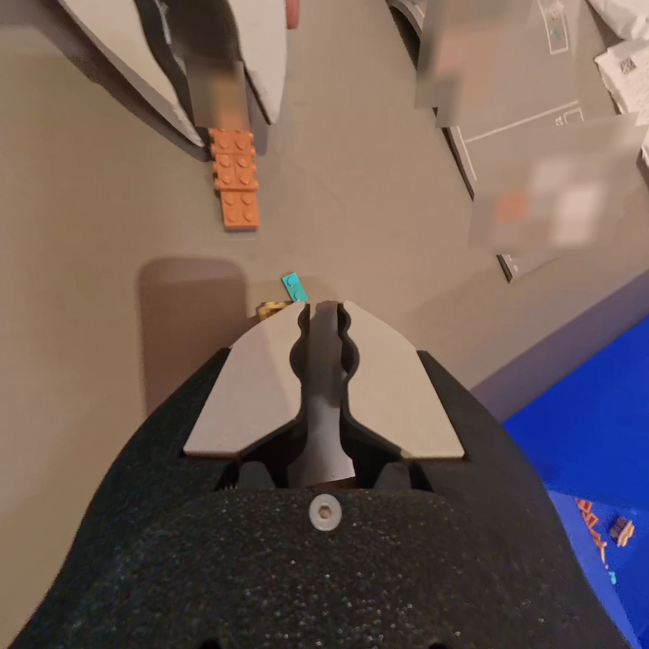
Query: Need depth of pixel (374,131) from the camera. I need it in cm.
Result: roughly 16.3 centimeters
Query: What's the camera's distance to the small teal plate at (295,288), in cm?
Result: roughly 14.4 centimeters
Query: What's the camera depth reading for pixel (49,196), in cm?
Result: roughly 12.1 centimeters
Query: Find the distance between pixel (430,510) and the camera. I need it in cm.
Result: roughly 5.0 centimeters
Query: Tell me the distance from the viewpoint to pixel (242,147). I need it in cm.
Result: roughly 12.6 centimeters
